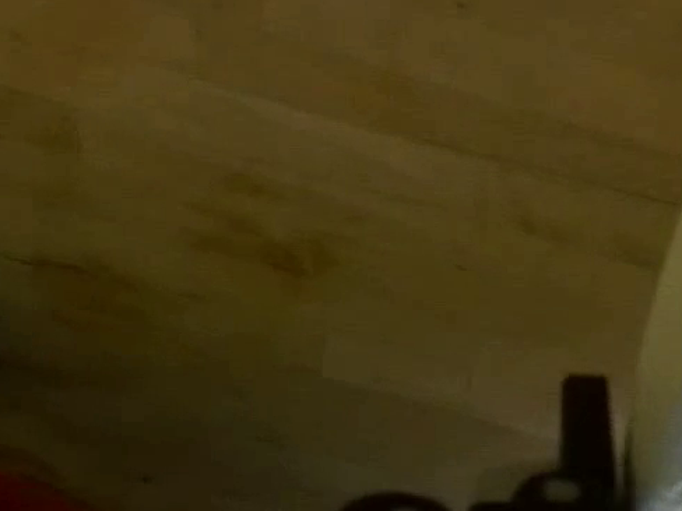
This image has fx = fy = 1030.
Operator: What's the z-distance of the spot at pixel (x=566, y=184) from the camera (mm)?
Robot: approx. 341 mm
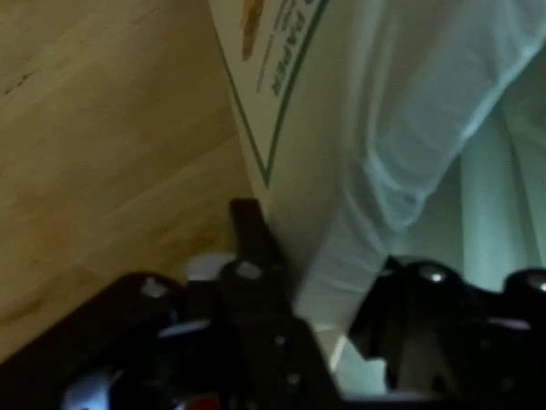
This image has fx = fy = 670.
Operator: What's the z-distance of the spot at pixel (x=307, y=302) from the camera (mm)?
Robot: approx. 137 mm
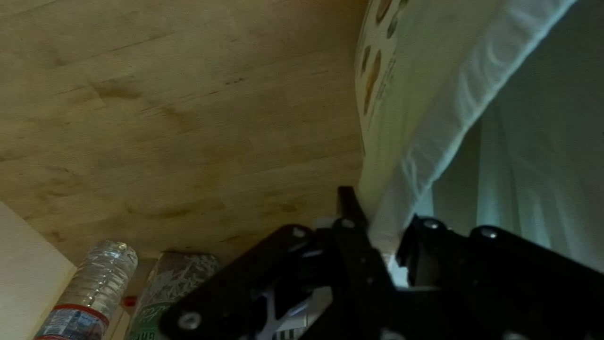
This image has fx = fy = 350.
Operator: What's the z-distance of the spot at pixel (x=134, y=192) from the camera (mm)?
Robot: approx. 418 mm
